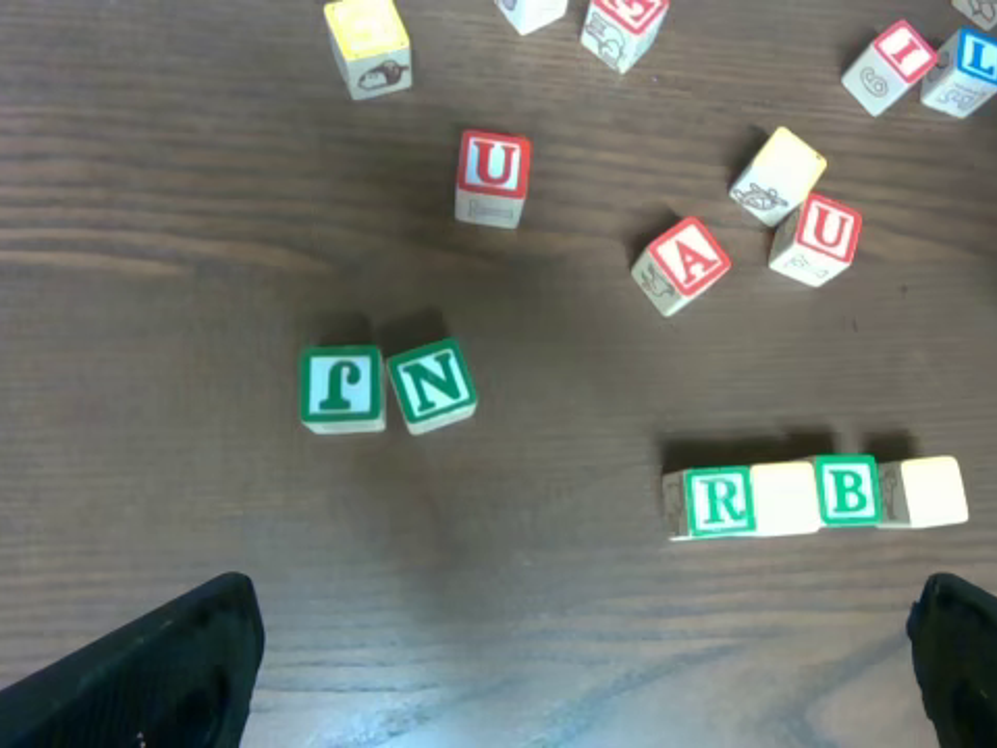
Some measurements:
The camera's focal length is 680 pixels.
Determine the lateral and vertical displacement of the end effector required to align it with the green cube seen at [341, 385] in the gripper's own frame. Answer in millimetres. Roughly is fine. left by 92 / down by 46
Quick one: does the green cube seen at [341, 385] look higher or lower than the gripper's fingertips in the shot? higher
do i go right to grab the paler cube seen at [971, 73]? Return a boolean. true
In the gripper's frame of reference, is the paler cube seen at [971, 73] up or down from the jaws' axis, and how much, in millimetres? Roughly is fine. up by 59
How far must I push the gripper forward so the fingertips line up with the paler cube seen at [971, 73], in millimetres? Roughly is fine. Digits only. 328
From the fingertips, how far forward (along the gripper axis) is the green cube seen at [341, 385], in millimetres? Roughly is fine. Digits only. 161
